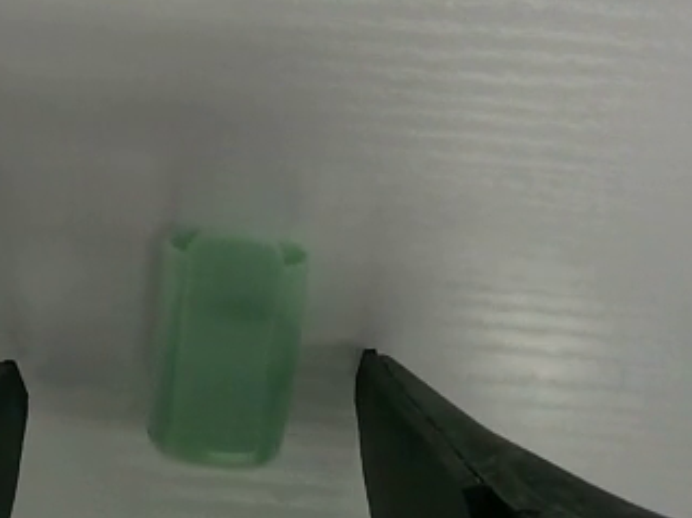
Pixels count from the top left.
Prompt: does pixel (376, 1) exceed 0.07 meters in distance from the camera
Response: yes

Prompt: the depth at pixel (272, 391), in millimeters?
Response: I'd estimate 143 millimeters.

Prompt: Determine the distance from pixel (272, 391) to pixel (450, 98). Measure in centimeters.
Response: roughly 5.5 centimeters

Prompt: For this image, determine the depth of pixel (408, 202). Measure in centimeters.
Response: Roughly 14.3 centimeters.

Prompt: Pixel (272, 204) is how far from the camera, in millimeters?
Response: I'd estimate 140 millimeters.

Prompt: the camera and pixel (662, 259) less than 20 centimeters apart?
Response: yes

